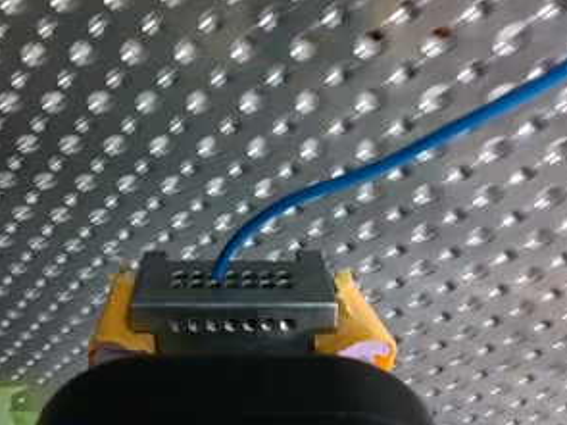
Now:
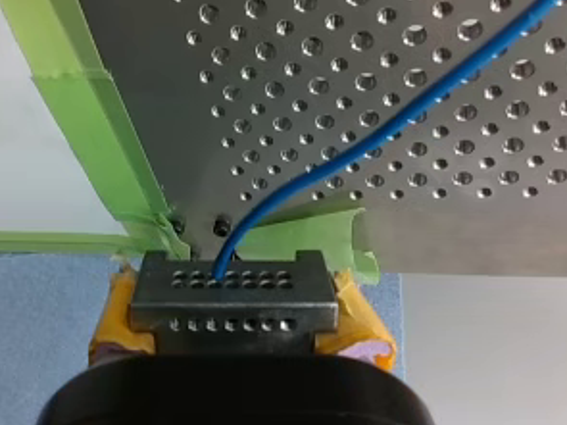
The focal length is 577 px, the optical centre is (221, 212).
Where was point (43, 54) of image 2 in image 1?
out of view
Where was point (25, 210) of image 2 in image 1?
out of view
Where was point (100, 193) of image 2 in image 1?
out of view
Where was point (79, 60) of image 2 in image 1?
out of view
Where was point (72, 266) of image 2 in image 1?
out of view
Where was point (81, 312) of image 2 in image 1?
out of view
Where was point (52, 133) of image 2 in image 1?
out of view
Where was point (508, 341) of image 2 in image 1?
out of view
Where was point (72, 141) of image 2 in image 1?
out of view
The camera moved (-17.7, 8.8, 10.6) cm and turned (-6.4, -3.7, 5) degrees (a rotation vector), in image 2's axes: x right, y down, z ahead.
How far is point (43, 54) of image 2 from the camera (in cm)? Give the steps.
Same point in image 1: out of view, so can't triangulate
Estimated depth ≈ 28.4 cm
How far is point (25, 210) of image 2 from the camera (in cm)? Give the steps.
Same point in image 1: out of view, so can't triangulate
Estimated depth ≈ 39.3 cm
